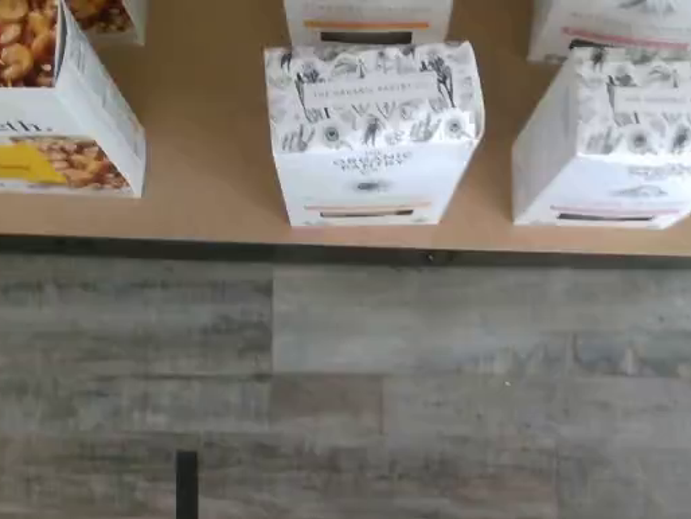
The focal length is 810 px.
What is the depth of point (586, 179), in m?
0.515
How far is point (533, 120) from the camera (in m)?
0.583
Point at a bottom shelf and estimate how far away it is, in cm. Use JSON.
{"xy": [202, 214], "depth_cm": 65.3}
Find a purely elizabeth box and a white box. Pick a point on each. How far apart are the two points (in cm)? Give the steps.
Purely elizabeth box: at (16, 101), depth: about 47.0 cm
White box: at (373, 133), depth: about 47.0 cm
Gap in the image plane: about 20.6 cm
Depth gap = 47.0 - 47.0 = 0.0 cm
Total distance = sqrt(gap in the image plane^2 + depth gap^2) = sqrt(20.6^2 + 0.0^2) = 20.6 cm
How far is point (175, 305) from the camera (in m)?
0.719
